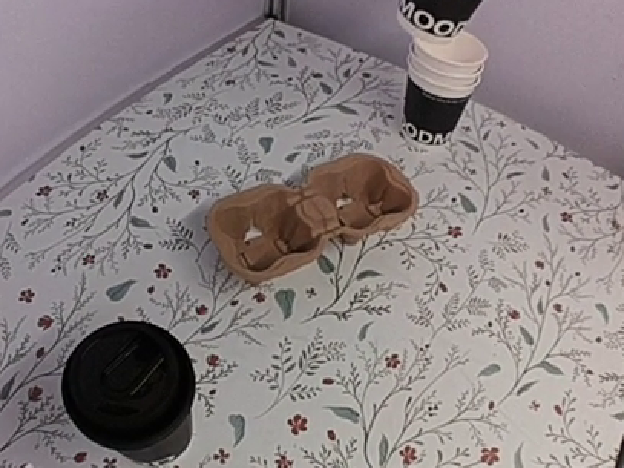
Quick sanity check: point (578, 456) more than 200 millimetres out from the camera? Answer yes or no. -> yes
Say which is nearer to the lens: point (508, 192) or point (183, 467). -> point (183, 467)
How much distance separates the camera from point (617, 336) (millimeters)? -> 491 millimetres
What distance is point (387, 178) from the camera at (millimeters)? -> 549 millimetres
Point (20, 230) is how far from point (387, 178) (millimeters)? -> 404 millimetres
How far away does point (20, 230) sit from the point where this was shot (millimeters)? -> 514 millimetres
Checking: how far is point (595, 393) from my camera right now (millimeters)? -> 448 millimetres
